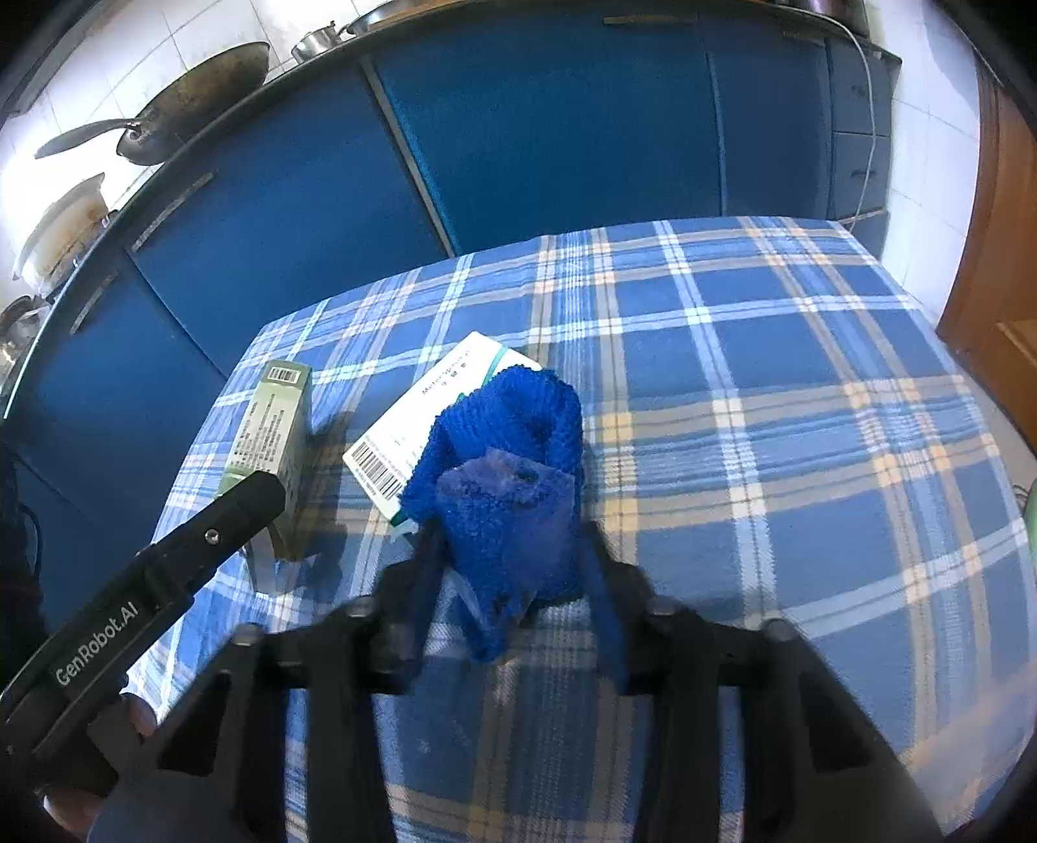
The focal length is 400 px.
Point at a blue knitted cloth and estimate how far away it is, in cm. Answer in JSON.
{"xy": [527, 414], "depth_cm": 13.0}
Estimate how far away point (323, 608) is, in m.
0.148
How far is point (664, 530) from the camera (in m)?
0.128
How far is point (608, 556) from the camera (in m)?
0.097
